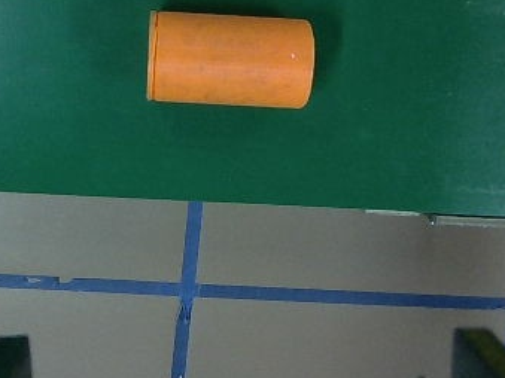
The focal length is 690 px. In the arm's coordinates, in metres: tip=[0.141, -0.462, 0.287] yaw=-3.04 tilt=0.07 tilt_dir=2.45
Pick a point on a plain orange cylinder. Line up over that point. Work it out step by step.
Plain orange cylinder: at (221, 60)
Spot straight below the gripper: (189, 140)
Error right in the image ≈ 0.014 m
Error up in the image ≈ 0.048 m
Image right, in the arm's axes = (cos(yaw), sin(yaw)) = (cos(-3.04), sin(-3.04)) = (-0.995, -0.101)
Image up, in the arm's axes = (-sin(yaw), cos(yaw)) = (0.101, -0.995)
Move = error right × image right + error up × image up = 0.014 × (-0.995, -0.101) + 0.048 × (0.101, -0.995) = (-0.009, -0.049) m
Target = tip + move = (0.141, -0.462) + (-0.009, -0.049) = (0.132, -0.511) m
Distance to move = √((-0.009)² + (-0.049)²) = 0.050 m
Already lined up (within 0.02 m)? 0.050 ≥ 0.02, so no
